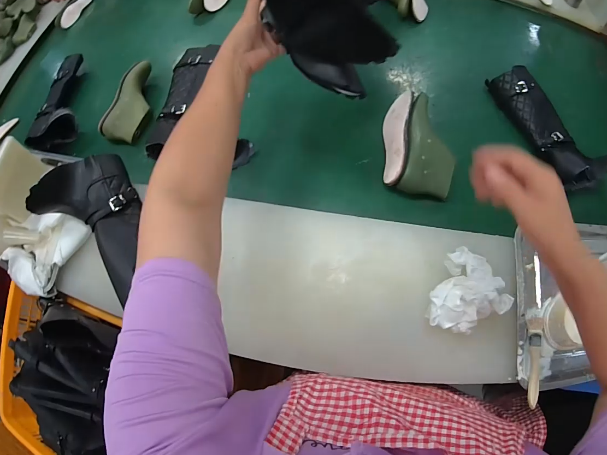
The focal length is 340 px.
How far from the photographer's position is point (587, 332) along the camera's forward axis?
0.245m

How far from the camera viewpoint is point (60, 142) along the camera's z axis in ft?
2.338

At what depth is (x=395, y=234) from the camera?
525mm

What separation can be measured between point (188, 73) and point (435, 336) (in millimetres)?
712

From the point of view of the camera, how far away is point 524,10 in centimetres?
82.9

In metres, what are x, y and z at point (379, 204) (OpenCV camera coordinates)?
(0.132, -0.039, 0.578)

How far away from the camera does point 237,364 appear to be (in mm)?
627

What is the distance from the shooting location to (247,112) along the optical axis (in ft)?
2.258

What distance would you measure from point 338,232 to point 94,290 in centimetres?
45.8

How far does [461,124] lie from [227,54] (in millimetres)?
473

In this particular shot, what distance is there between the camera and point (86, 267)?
0.543m

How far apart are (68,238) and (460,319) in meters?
0.676

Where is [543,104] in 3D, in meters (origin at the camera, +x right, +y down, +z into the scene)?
(0.524, -0.267, 0.568)

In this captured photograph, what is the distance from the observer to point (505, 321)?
1.440 ft

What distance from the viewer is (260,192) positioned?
0.620 metres

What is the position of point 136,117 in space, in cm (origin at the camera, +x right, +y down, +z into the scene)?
(-38.5, -23.6, 66.5)
